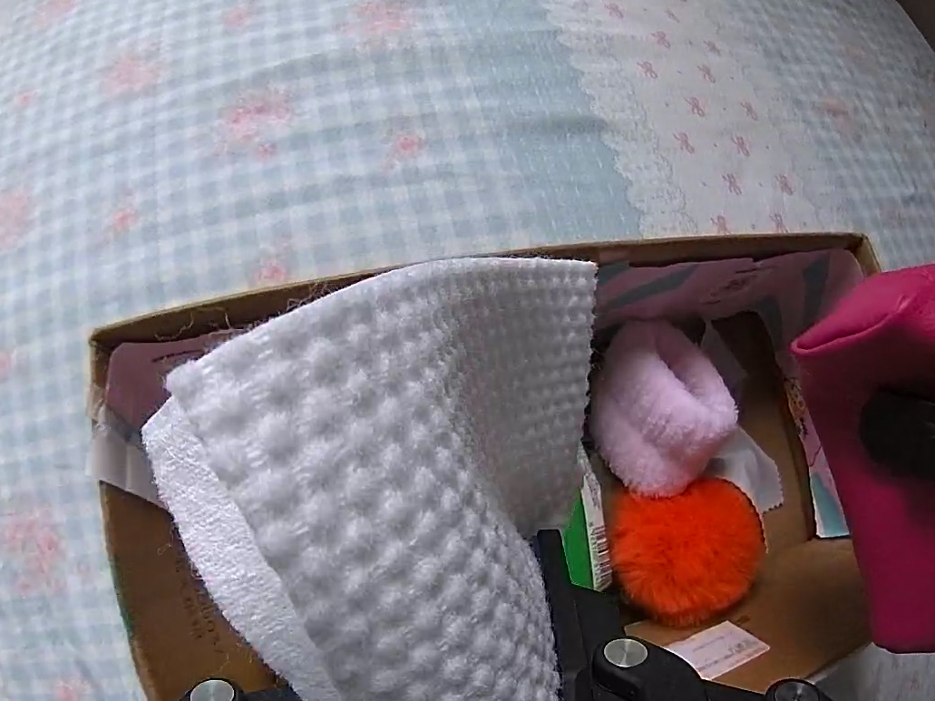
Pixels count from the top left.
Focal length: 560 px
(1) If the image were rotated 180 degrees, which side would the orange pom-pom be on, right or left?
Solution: left
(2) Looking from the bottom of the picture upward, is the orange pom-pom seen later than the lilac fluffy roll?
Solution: no
